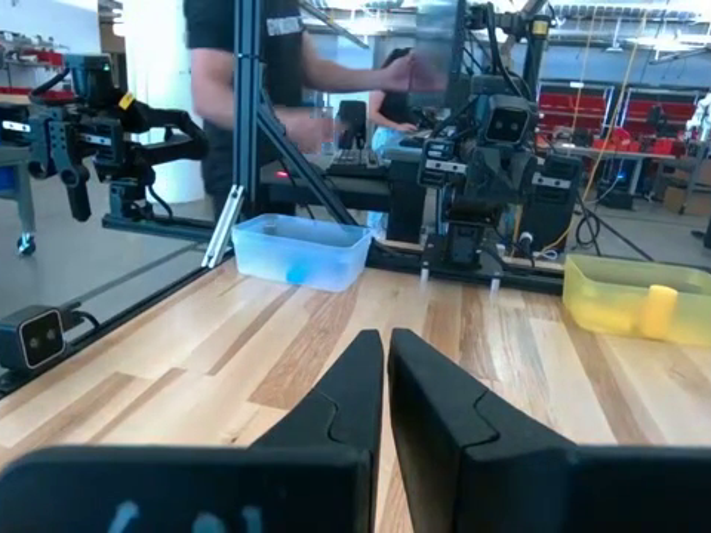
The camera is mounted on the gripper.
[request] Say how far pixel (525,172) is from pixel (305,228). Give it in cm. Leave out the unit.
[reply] 36.4
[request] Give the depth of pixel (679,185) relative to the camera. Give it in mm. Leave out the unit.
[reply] 4236
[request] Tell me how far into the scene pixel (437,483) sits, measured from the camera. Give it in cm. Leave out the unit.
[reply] 6.9
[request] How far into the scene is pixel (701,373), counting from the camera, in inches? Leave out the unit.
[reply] 21.0
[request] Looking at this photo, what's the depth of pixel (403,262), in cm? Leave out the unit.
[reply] 77.6
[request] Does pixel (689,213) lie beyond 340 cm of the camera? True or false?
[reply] true
